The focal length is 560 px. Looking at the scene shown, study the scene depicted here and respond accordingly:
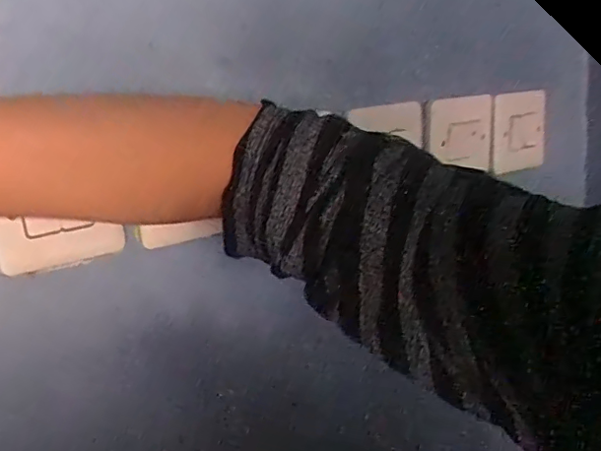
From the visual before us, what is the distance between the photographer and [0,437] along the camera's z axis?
1.292 ft

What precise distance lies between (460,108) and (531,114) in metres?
0.113

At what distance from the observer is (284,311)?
1.315 ft

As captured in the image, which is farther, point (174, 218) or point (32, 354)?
point (32, 354)

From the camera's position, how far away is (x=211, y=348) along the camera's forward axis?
0.412 meters

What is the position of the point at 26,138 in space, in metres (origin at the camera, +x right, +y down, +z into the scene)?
(-0.126, -0.040, 0.257)

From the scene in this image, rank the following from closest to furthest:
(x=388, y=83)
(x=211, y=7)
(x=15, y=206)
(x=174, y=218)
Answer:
(x=15, y=206), (x=174, y=218), (x=211, y=7), (x=388, y=83)

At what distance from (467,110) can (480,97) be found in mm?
19

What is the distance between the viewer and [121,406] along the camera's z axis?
1.361ft

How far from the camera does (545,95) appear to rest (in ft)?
1.965

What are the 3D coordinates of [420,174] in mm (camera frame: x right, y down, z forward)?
(59, -25, 277)

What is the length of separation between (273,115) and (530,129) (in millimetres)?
390

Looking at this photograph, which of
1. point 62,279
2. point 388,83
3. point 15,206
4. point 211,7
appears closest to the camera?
point 15,206

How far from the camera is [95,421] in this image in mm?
412

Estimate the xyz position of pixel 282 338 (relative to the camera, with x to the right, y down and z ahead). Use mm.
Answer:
(-13, 82, 407)

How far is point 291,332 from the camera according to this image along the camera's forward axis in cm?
40.5

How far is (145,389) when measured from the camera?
41.6 cm

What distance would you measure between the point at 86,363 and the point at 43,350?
3.1cm

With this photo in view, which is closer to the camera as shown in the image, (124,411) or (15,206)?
(15,206)

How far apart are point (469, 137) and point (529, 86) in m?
0.108

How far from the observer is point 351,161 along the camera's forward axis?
0.914ft

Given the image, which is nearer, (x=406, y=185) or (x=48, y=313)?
(x=406, y=185)

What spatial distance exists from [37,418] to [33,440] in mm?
16
